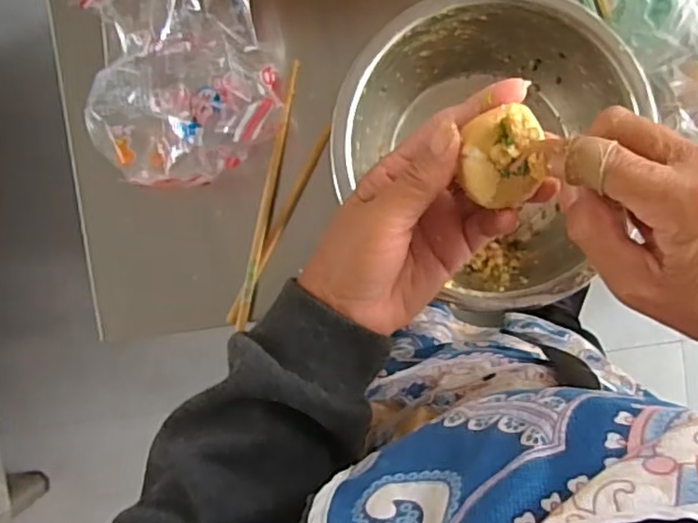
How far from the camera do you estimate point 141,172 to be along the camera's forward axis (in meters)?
0.562

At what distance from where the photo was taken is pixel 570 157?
27.3 centimetres

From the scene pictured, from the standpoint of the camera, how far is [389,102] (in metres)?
0.517

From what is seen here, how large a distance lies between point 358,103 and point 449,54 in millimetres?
112

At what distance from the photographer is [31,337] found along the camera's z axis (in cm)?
141.3

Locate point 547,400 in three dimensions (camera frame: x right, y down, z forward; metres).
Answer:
(0.079, 0.055, 0.246)

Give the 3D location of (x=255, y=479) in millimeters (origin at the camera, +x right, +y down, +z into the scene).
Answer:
(-47, 113, 337)

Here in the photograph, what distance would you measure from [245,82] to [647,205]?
345mm

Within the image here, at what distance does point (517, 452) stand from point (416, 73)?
37.5 cm

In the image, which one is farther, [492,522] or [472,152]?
[472,152]

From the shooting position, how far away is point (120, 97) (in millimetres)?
520

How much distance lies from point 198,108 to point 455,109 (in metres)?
0.266

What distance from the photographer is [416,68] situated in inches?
20.36

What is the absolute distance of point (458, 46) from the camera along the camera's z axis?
50.7 cm

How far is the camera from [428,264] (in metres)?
0.369

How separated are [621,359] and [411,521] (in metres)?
0.740

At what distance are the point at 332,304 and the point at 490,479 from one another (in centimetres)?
15.1

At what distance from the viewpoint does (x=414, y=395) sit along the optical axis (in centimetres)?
40.4

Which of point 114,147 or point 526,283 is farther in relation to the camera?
point 114,147

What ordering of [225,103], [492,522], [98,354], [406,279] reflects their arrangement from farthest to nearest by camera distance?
1. [98,354]
2. [225,103]
3. [406,279]
4. [492,522]

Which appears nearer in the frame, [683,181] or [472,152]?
[683,181]

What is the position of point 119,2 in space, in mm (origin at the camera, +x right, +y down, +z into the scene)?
(-182, -208, 536)

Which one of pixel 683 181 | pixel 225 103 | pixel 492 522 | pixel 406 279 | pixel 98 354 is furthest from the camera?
pixel 98 354
